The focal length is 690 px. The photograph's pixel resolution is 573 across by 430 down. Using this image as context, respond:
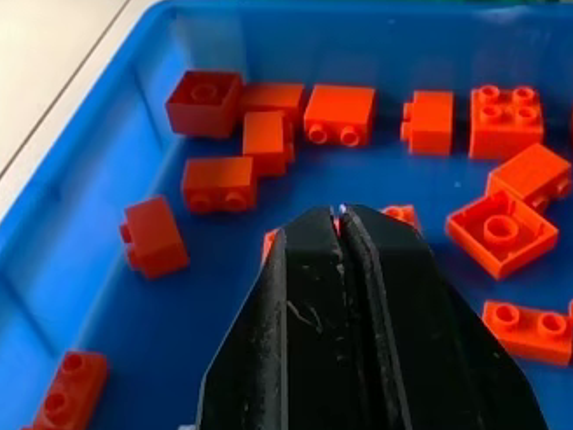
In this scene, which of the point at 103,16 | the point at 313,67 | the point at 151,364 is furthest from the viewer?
the point at 103,16

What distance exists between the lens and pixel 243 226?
0.944 feet

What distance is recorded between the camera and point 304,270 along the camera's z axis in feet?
0.245

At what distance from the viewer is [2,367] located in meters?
0.215

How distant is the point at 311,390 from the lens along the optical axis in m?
0.062

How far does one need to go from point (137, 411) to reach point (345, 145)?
0.147 m

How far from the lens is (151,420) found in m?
0.231

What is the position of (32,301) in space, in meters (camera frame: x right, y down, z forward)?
(-0.085, 0.029, 0.229)

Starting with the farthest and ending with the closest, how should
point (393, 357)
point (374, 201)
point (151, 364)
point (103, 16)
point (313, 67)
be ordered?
1. point (103, 16)
2. point (313, 67)
3. point (374, 201)
4. point (151, 364)
5. point (393, 357)

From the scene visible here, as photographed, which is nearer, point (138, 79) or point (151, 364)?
point (151, 364)

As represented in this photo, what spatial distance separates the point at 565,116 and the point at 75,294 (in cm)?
22.2

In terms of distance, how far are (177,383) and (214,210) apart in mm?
80

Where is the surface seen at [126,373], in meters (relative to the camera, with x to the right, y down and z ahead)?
(-0.057, 0.055, 0.244)

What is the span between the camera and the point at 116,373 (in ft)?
0.801

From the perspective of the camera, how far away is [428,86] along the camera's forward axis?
319 millimetres

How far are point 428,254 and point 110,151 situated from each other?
216 mm

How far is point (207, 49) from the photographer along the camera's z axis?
1.083 feet

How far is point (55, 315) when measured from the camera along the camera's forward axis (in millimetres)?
241

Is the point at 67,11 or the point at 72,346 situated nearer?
the point at 72,346

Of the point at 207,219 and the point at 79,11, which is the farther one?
the point at 79,11

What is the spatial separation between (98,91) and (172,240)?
66 millimetres

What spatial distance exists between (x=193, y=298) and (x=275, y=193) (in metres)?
0.061

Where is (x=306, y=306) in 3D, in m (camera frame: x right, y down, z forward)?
(0.002, 0.009, 0.070)
